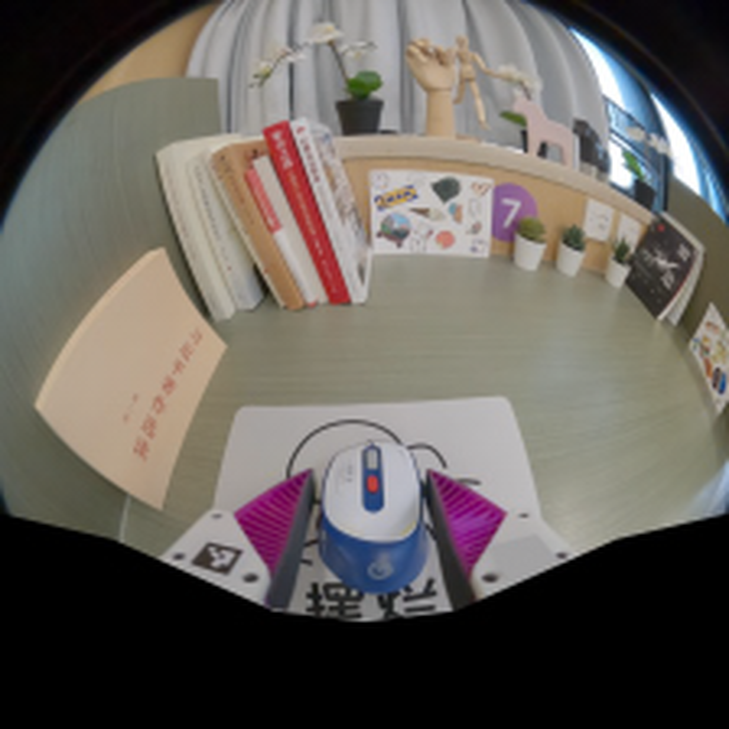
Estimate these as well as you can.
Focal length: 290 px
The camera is 206 mm above the table.
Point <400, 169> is 149 mm above the table.
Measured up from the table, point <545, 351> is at 0 mm.
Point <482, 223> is 63 mm above the table.
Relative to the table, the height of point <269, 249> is 89 mm.
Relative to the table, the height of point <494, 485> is 0 mm.
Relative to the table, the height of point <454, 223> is 58 mm.
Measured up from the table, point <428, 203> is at 91 mm.
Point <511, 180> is 150 mm above the table.
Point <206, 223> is 139 mm above the table.
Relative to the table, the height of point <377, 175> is 139 mm.
